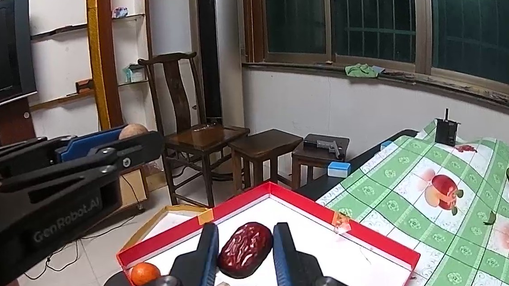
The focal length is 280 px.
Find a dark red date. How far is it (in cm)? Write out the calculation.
Pixel: (245, 250)
Edge pixels: (226, 275), (265, 225)
Size in the image = sqrt((265 - 226)**2 + (275 - 225)**2) = 63 px
Real size ~ 2.8 cm
Depth = focal length * real size / size in the image = 280 * 2.8 / 63 = 12.4 cm
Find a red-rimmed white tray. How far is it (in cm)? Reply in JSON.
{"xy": [367, 260], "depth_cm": 29.8}
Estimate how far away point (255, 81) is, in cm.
205.9
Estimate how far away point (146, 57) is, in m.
1.68
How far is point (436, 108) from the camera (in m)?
1.14
